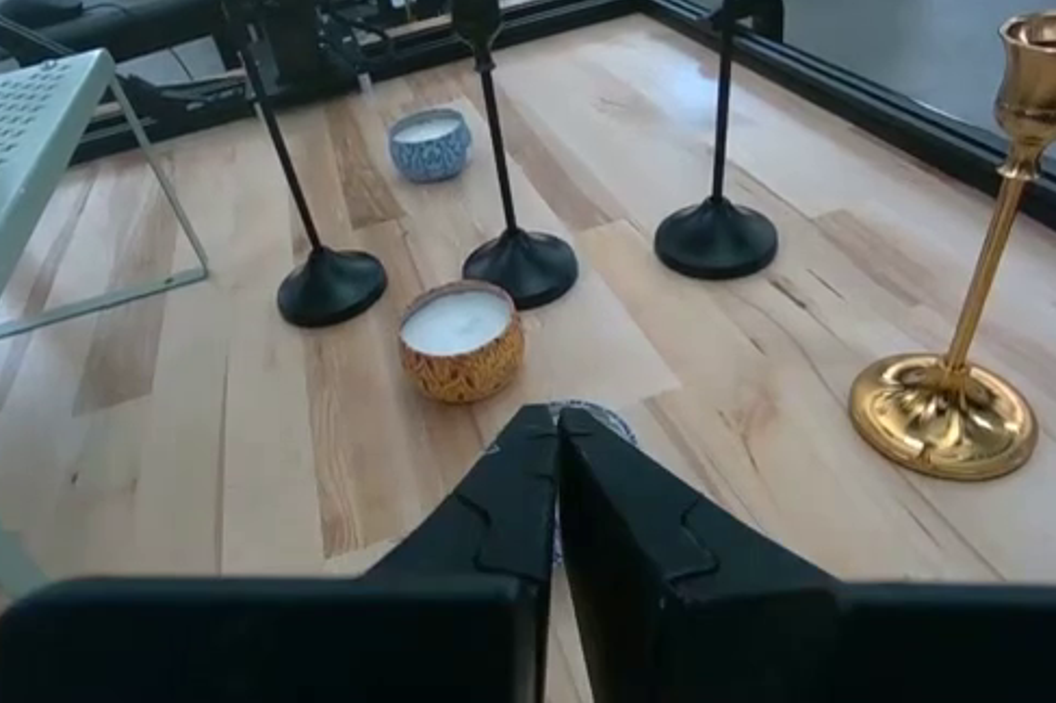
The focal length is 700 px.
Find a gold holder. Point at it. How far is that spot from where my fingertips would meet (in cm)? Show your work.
Where the fingertips would meet: at (558, 435), depth ≈ 10.9 cm
Gold holder: at (944, 417), depth ≈ 27.1 cm
Forward = object depth - fingertip depth = 27.1 - 10.9 = 16.2 cm
Right of the fingertips ≈ 16.7 cm
Down from the fingertips ≈ 2.1 cm
Straight-line distance = sqrt(forward^2 + right^2 + down^2) = sqrt(16.2^2 + 16.7^2 + 2.1^2) = 23.4 cm
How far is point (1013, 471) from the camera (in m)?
0.26
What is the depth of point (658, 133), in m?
0.53
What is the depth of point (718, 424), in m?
0.30
